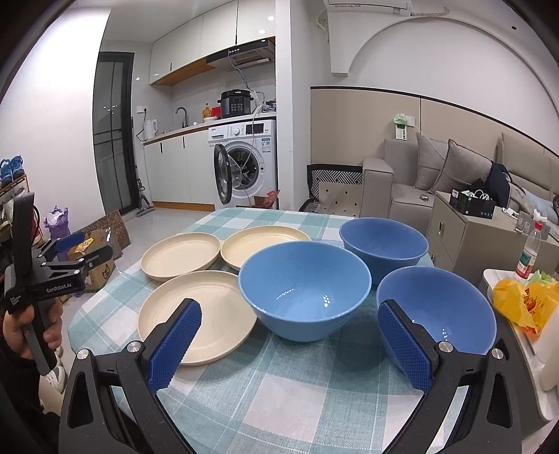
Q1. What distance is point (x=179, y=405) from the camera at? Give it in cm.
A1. It's about 17 cm away.

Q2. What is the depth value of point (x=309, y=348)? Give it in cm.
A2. 26 cm or so.

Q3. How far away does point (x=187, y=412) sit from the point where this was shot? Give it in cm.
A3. Estimated at 16 cm.

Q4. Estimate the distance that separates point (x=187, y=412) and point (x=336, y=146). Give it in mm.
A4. Estimated: 2092 mm.

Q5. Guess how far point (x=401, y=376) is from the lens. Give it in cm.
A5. Point (x=401, y=376) sits about 20 cm away.

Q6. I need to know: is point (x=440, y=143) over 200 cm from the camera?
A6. No.

